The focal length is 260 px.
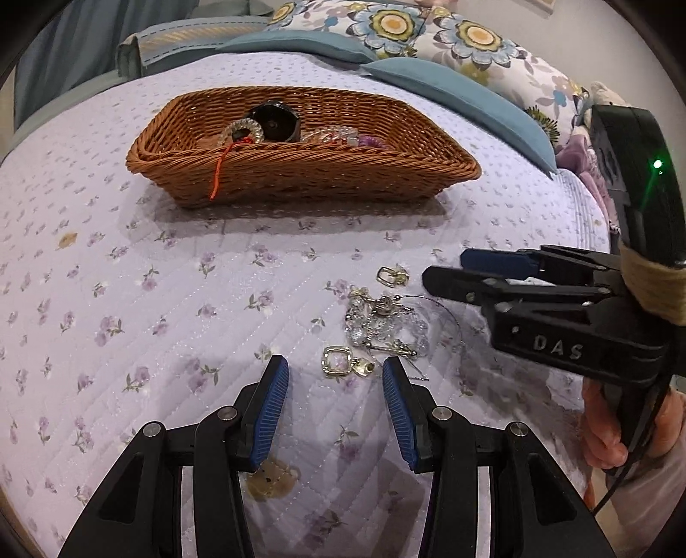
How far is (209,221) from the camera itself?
0.17 m

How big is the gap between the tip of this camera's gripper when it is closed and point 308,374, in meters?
0.02

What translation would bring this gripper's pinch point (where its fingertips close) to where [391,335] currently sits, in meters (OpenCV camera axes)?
(0.031, -0.011, 0.015)

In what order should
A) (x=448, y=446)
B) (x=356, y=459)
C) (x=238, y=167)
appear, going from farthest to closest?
(x=238, y=167) > (x=356, y=459) > (x=448, y=446)

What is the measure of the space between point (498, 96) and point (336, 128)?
2.369ft

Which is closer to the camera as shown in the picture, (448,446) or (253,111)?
(448,446)

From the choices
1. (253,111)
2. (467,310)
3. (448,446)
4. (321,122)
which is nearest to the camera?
(448,446)

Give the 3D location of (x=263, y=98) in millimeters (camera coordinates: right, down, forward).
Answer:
(-84, -223, 233)

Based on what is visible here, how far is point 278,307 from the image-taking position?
143 mm

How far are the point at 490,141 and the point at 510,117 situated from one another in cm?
14.7

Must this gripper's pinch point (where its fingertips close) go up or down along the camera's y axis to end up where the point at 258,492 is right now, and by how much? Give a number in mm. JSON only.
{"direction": "down", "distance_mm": 50}

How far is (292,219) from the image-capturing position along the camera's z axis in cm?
19.0

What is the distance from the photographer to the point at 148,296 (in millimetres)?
125

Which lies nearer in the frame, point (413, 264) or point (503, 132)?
point (413, 264)

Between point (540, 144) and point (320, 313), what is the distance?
78.5cm

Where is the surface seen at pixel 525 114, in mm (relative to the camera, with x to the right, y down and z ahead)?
(565, -537, 503)

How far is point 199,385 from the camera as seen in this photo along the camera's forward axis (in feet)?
0.35

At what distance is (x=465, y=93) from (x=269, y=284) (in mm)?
771

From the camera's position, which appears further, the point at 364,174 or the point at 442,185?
the point at 442,185

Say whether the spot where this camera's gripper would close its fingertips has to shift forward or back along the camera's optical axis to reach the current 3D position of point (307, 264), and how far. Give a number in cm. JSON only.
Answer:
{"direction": "forward", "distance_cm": 3.7}

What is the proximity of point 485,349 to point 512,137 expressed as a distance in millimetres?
684

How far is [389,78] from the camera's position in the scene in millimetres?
571

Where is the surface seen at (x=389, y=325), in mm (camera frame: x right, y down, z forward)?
(30, 18, 150)

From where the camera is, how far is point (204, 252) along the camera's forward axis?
15.3cm

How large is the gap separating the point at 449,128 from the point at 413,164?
17.91 inches

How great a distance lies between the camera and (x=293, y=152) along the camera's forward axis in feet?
0.46

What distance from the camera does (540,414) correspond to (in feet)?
0.41
